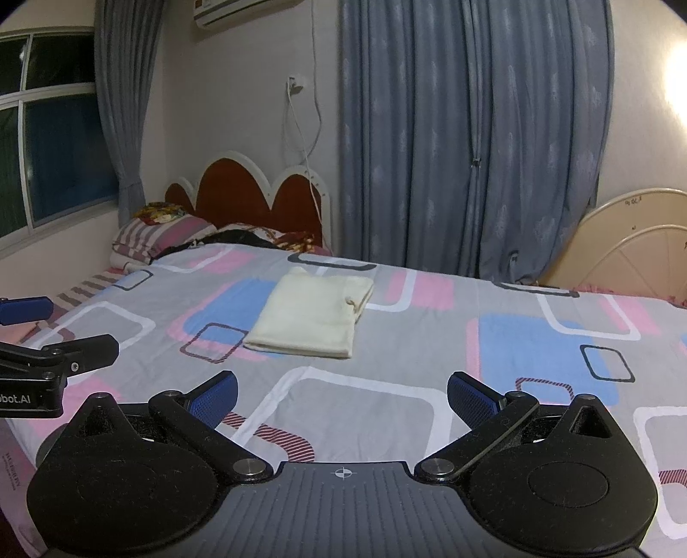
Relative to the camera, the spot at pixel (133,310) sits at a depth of 2 ft.
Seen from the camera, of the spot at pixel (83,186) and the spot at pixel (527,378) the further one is the spot at pixel (83,186).
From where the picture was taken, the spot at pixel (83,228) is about 5 ft away.
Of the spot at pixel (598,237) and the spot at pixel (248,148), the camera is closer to the spot at pixel (598,237).
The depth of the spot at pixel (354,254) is 6 ft.
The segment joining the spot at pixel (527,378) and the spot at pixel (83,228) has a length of 7 ft.
